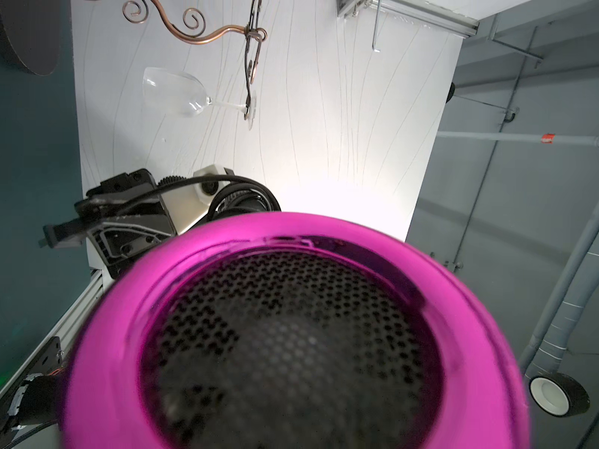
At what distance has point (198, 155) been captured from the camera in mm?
625

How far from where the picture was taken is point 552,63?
2.210 meters

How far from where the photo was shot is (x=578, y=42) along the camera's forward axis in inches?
81.09

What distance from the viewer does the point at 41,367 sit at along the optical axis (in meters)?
0.415

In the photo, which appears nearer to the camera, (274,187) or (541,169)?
(274,187)

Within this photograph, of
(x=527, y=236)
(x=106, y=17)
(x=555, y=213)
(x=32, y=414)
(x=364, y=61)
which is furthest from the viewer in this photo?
(x=527, y=236)

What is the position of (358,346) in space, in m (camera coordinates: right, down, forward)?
(0.018, 0.035, 0.080)

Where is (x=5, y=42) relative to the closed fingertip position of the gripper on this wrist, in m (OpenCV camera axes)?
(-0.362, -0.261, 0.186)

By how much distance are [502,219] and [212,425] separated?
9.923 feet

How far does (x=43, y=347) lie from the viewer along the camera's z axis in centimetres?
42.5

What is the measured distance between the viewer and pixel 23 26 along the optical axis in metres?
0.302

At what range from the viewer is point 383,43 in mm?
678

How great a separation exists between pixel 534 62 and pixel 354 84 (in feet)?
8.909

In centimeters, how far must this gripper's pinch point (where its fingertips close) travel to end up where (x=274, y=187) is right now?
63.6

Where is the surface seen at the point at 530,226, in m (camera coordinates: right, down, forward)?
(1.902, 0.014, 2.225)

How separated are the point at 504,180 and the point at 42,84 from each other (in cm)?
308.3

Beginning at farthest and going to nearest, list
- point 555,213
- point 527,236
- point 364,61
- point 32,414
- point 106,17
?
point 527,236 > point 555,213 > point 364,61 > point 106,17 > point 32,414

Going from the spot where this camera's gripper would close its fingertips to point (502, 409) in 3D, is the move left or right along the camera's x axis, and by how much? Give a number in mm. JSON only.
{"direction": "right", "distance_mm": 53}

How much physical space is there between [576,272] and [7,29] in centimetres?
208.4

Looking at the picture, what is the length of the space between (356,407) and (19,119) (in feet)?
1.730

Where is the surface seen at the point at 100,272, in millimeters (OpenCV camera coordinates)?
(-522, 118, 626)

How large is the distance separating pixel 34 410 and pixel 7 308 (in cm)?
15.6

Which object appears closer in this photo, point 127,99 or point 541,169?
point 127,99

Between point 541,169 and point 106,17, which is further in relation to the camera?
point 541,169

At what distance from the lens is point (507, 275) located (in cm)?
236.9

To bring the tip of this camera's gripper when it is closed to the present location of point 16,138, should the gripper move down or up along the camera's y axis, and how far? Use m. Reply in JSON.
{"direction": "up", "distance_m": 0.162}

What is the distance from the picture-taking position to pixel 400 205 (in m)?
0.854
